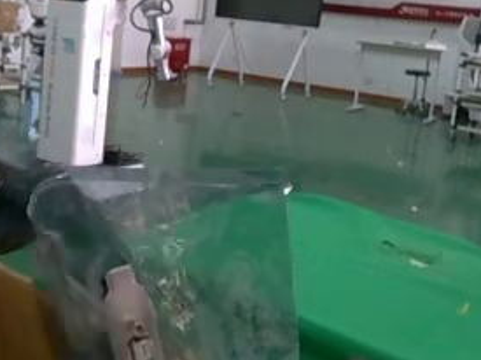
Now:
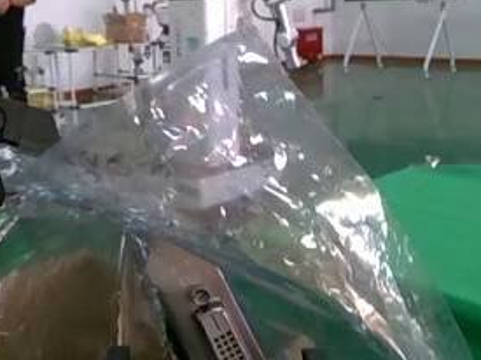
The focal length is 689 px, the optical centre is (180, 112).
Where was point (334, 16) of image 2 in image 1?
[204, 29]
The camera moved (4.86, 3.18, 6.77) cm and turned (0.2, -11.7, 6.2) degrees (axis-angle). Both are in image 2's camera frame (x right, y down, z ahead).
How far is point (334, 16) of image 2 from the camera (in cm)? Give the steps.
In image 1: (204, 29)
Lens distortion: small
With the camera's turn undone = (204, 29) rotated by (-0.2, 11.7, -6.2) degrees = (338, 19)
Shift in x = 338 - 334 = 4 px, too small to triangulate
Estimated depth ≈ 793.6 cm
